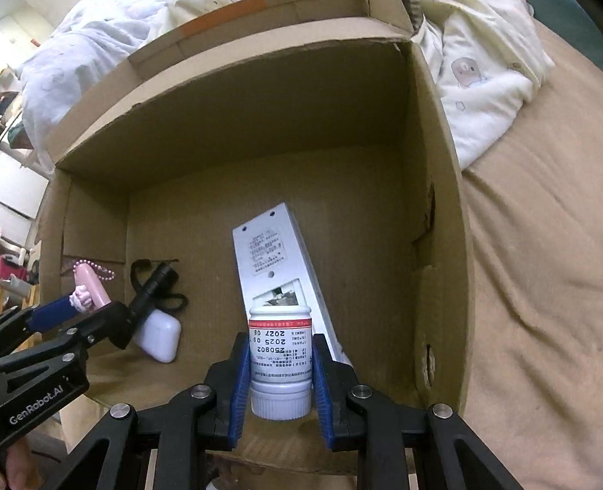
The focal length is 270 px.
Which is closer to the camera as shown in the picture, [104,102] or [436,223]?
[436,223]

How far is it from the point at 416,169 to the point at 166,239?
0.214m

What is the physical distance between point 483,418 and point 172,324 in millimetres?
254

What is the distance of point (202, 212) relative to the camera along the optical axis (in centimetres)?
22.0

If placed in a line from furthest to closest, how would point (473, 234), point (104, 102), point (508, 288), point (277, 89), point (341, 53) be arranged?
point (104, 102) → point (473, 234) → point (508, 288) → point (277, 89) → point (341, 53)

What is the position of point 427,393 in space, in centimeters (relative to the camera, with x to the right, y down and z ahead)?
(6.7, 7.4, 11.2)

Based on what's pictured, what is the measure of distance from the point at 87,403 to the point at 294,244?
31.1cm

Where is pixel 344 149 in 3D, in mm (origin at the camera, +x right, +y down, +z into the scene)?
(34, -74, 197)

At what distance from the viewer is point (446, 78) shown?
0.689ft

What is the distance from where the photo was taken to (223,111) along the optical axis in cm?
14.6

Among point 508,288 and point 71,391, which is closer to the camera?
point 71,391

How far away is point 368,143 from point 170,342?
0.225 m

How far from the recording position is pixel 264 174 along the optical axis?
0.210 m

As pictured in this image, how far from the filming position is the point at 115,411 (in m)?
0.053

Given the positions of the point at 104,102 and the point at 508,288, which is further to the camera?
the point at 104,102

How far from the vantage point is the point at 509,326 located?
14.6 cm

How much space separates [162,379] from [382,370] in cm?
16.0

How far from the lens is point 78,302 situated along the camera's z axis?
0.431 ft

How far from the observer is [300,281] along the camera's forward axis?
0.149m

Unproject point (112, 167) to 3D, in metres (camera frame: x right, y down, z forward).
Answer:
(-0.164, -0.074, 0.187)

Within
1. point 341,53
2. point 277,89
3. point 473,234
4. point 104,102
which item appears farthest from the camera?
point 104,102

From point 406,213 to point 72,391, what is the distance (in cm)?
22.1

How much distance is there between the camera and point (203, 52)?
0.222 metres
